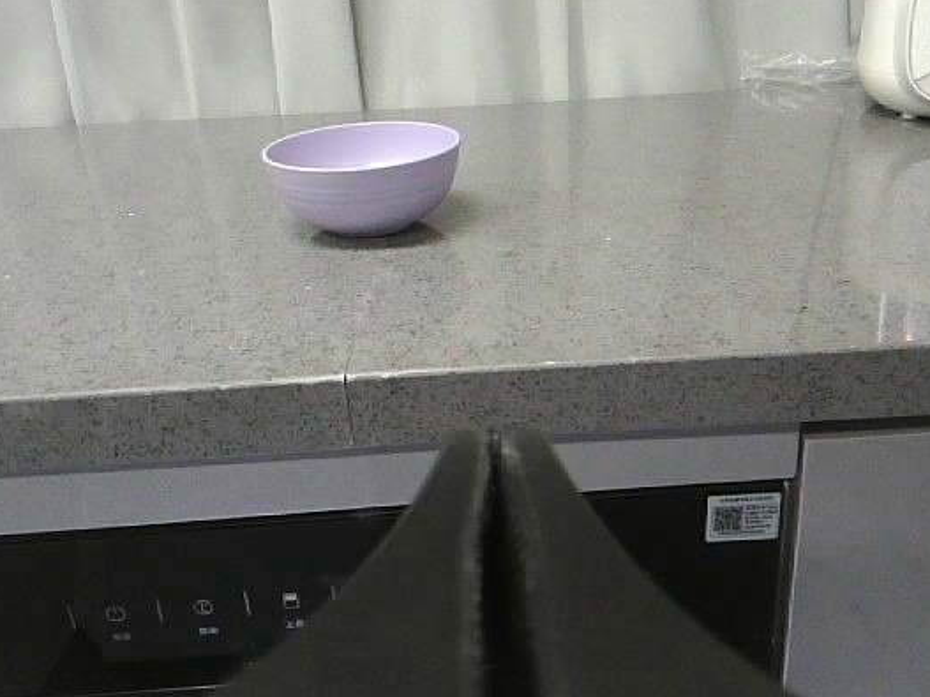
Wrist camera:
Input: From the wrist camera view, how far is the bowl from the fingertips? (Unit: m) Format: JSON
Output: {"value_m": 0.435}
